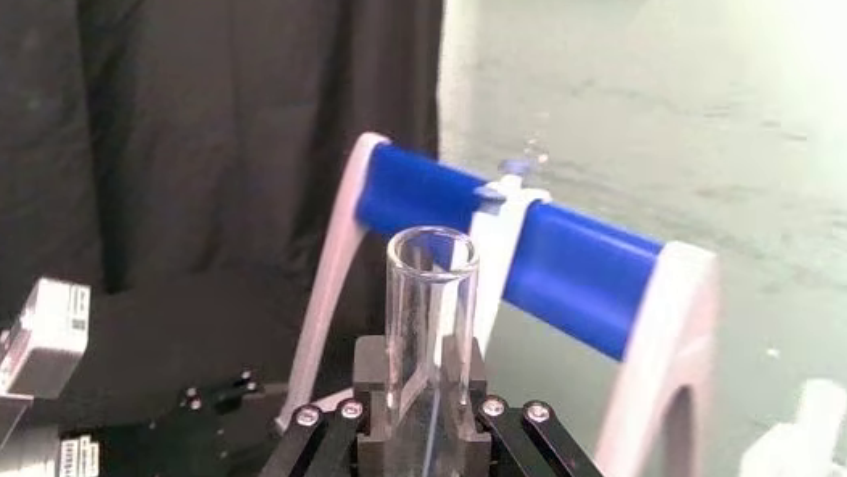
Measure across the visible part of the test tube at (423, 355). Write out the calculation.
Real span ≈ 1.8 cm
Edge pixels: (387, 354), (471, 357)
Span in pixels = √((471 - 387)² + (357 - 354)²) = 84 px
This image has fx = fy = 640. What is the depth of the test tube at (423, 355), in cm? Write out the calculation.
Depth = focal length × real span / span in pixels = 640 × 1.8 / 84 = 13.7 cm
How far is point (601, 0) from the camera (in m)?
0.759
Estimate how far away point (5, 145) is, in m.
0.669
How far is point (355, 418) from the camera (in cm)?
13.3
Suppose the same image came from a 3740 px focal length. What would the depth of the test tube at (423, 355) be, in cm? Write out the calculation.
Depth = focal length × real span / span in pixels = 3740 × 1.8 / 84 = 80.1 cm
